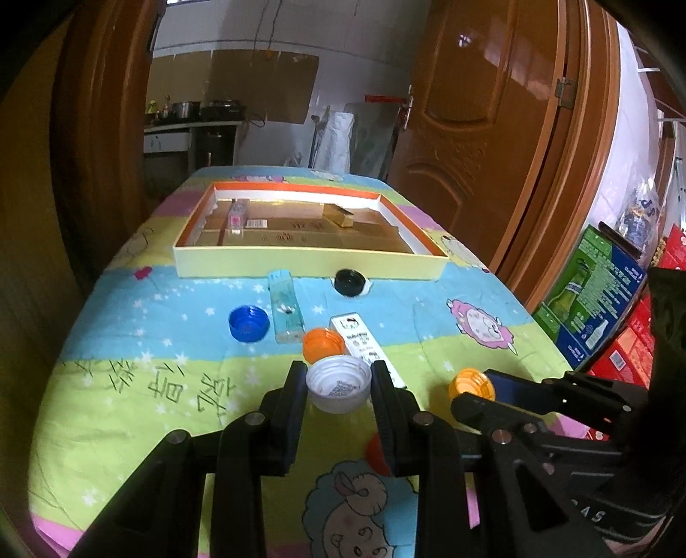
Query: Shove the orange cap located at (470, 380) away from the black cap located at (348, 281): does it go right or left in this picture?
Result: right
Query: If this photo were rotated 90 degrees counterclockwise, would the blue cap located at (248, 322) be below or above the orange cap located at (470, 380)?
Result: below
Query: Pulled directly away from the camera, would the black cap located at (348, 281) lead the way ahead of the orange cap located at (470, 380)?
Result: yes
